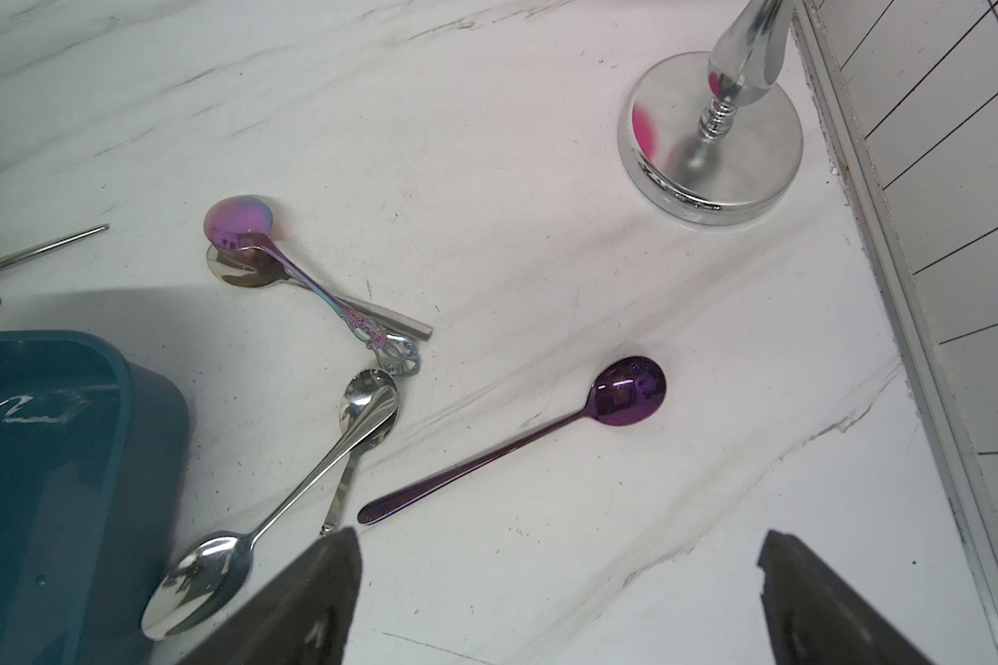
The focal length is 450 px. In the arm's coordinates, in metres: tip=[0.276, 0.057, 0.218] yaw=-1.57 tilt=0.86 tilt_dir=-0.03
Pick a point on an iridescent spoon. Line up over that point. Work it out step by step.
Iridescent spoon: pixel (237, 220)
Where the gripper would land: (547, 524)
Gap right in the picture: about -0.230 m
Gap up in the picture: about 0.186 m
Picture right, in the arm's axes = (cos(yaw), sin(yaw)) = (cos(-1.57), sin(-1.57)) = (0.001, -1.000)
Picture up, in the arm's axes = (-sin(yaw), cos(yaw)) = (1.000, 0.001)
Move = gap right * picture right + gap up * picture up = -0.230 * (0.001, -1.000) + 0.186 * (1.000, 0.001) = (0.186, 0.230) m
Target = tip + move = (0.276, 0.057) + (0.186, 0.230) = (0.462, 0.287) m
Length of the move = sqrt(0.186^2 + 0.230^2) = 0.296 m
Lined up before moving (within 0.02 m)? 0.296 >= 0.02, so no
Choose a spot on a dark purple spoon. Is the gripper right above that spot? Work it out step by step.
Dark purple spoon: pixel (628, 389)
Where the gripper would land: (547, 524)
Gap right in the picture: about 0.050 m
Gap up in the picture: about 0.075 m
Picture right, in the arm's axes = (cos(yaw), sin(yaw)) = (cos(-1.57), sin(-1.57)) = (0.001, -1.000)
Picture up, in the arm's axes = (-sin(yaw), cos(yaw)) = (1.000, 0.001)
Move = gap right * picture right + gap up * picture up = 0.050 * (0.001, -1.000) + 0.075 * (1.000, 0.001) = (0.075, -0.050) m
Target = tip + move = (0.276, 0.057) + (0.075, -0.050) = (0.351, 0.007) m
Length of the move = sqrt(0.075^2 + (-0.050)^2) = 0.090 m
Lined up (within 0.02 m)? 0.090 >= 0.02, so no
